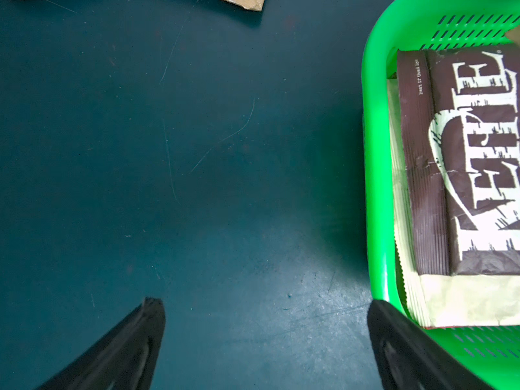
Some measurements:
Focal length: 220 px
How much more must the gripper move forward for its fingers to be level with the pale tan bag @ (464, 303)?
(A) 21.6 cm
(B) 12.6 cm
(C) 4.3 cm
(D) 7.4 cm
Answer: C
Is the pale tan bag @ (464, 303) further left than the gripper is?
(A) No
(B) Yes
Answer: A
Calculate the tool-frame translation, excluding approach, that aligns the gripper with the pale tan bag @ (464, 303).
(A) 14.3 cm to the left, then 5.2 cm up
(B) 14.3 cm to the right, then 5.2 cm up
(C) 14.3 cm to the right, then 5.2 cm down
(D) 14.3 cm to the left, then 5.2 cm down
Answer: C
